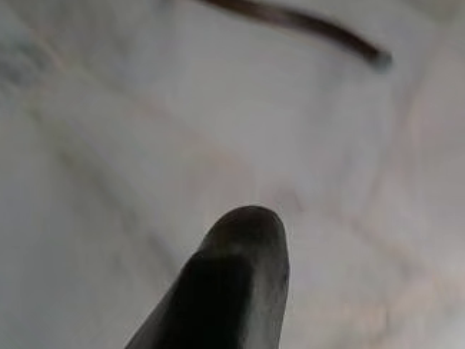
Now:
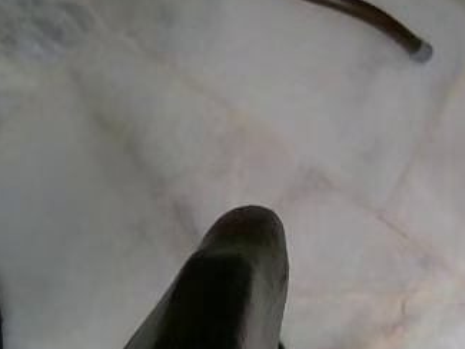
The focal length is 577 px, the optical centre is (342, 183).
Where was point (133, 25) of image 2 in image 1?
[90, 59]
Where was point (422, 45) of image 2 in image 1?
[380, 52]
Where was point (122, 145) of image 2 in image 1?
[89, 181]
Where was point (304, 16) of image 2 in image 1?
[261, 35]
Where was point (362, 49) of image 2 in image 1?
[322, 62]
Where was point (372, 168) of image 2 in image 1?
[343, 180]
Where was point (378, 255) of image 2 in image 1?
[356, 266]
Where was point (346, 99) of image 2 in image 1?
[311, 114]
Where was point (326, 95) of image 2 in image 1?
[290, 111]
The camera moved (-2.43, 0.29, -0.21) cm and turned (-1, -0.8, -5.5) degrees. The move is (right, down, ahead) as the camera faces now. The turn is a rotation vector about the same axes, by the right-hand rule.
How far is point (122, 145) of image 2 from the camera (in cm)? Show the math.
In image 1: (89, 181)
Lens distortion: small
Corrected for the turn = (89, 181) rotated by (1, 0.8, 5.5) degrees = (100, 147)
Disparity in x = 100 - 122 = -22 px
Pixels from centre = 100 - 342 = -242 px
Depth = (focal length × move right - pixels from centre × move ahead) / disparity = (577 × (-2.43) - (-242) × (-0.21)) / (-22) = (-1402.11 - 50.82) / (-22) = -1452.93 / (-22) = 66.0 cm
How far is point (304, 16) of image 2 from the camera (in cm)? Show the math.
In image 1: (261, 35)
Lens distortion: small
Corrected for the turn = (261, 35) rotated by (1, 0.8, 5.5) degrees = (284, 18)
Disparity in x = 284 - 304 = -20 px
Pixels from centre = 284 - 342 = -58 px
Depth = (focal length × move right - pixels from centre × move ahead) / disparity = (577 × (-2.43) - (-58) × (-0.21)) / (-20) = (-1402.11 - 12.18) / (-20) = -1414.29 / (-20) = 70.7 cm
